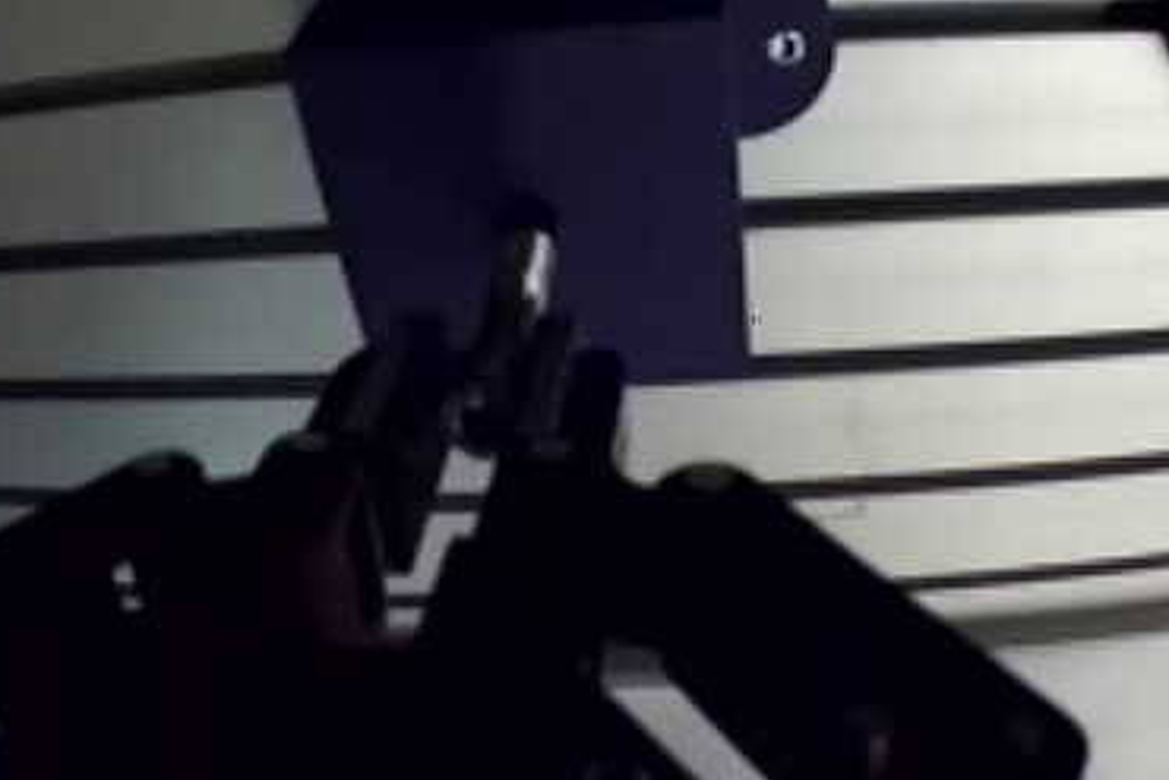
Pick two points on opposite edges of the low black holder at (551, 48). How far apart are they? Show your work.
True size ≈ 7.7 cm
Edge pixels: (288, 56), (738, 139)
Size in pixels = sqrt((738 - 288)^2 + (139 - 56)^2) = 458 px
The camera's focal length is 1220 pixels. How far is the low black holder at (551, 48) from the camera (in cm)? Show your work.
Depth = focal length * true size / size in pixels = 1220 * 7.7 / 458 = 20.5 cm
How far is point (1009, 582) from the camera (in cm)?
38.4
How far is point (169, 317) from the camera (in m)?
0.317
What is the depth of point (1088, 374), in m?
0.327
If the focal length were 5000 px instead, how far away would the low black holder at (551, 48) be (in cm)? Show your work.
Depth = focal length * true size / size in pixels = 5000 * 7.7 / 458 = 84.1 cm
